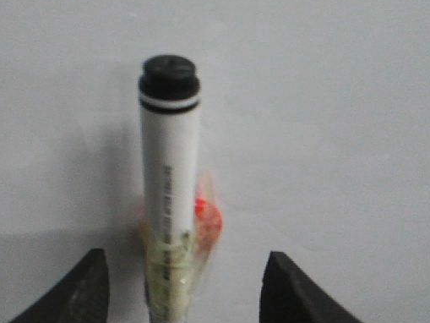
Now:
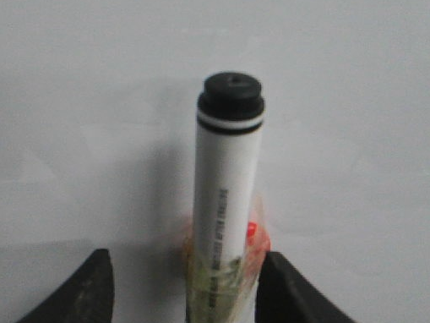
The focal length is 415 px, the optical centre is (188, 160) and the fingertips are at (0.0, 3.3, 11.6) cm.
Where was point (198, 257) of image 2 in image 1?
[151, 233]
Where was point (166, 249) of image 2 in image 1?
[123, 228]
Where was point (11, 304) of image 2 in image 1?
out of view
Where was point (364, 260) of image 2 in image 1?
[316, 238]
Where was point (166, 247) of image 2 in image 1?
[122, 227]
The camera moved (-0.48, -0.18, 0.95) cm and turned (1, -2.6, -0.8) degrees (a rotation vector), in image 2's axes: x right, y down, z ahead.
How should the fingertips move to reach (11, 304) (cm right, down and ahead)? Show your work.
Match in image 1: out of view, so can't triangulate
Estimated depth ≈ 13.5 cm
Right of the camera = (x - centre x) · depth / focal length = (11 - 188) · 13.5 / 415 = -5.8 cm
Down from the camera = (y - centre y) · depth / focal length = (304 - 160) · 13.5 / 415 = 4.7 cm
From the fingertips = (right, down, depth) - fingertips = (-5.8, 4.7, 13.5) - (0.0, 3.3, 11.6) = (-5.8, 1.4, 1.9) cm
If I closed now, would that point be between the fingertips? no
